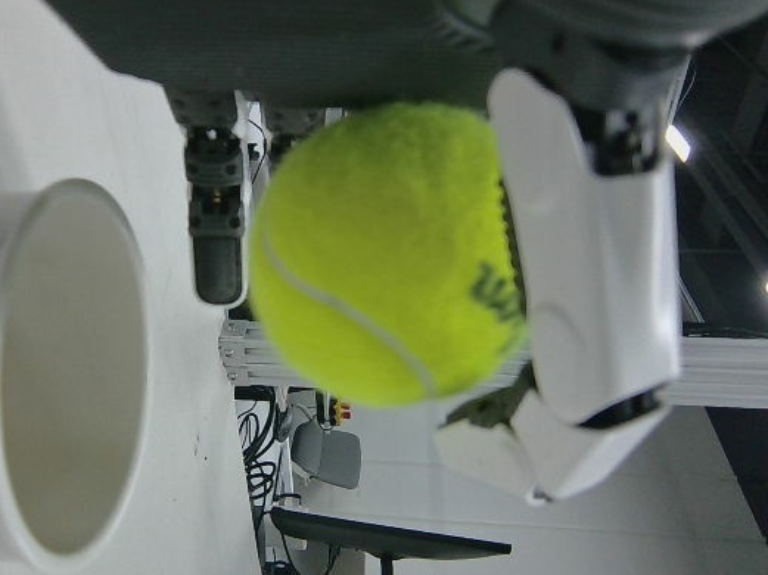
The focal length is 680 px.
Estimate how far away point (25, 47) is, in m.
0.30
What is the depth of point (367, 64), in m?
0.10
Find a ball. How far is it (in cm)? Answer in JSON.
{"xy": [386, 297], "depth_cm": 10.7}
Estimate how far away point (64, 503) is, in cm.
18.7
